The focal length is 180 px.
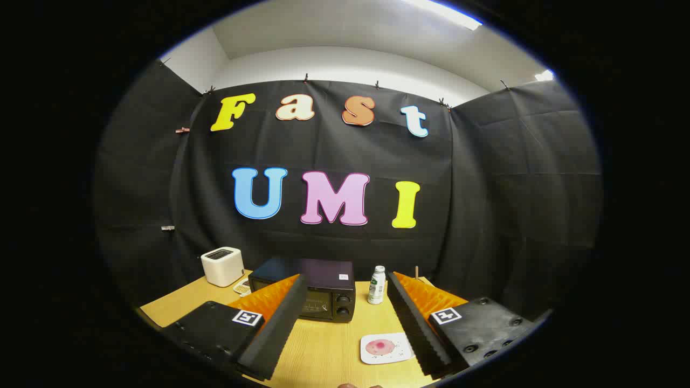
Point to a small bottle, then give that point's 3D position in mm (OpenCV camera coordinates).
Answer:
[377,285], at (103, 364, 591)

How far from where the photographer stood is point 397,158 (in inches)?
39.51

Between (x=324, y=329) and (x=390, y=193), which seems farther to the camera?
(x=390, y=193)

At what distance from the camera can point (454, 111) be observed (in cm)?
108.3

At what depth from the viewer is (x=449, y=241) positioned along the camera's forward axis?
1.034m

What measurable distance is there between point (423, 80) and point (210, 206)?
1.972 m

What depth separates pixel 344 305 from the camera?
0.432m

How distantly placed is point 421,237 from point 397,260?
0.224 meters

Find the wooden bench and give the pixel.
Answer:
(323, 350)

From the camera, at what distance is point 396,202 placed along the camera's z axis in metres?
0.993

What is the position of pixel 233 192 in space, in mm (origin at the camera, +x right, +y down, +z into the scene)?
(-653, -54, 835)

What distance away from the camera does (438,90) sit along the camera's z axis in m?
1.120

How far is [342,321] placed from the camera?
0.445 m

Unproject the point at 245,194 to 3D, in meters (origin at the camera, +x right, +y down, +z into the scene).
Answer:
(-0.574, -0.040, 0.848)

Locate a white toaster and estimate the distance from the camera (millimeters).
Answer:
(222, 266), 545 millimeters

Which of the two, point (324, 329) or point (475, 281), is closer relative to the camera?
point (324, 329)

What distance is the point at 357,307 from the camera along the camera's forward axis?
1.864 ft

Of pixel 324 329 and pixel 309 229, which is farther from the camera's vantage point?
pixel 309 229

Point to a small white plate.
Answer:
(396,355)

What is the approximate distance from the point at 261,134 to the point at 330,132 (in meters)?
0.405

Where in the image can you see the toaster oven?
(310,291)

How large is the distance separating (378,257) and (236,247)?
0.826m
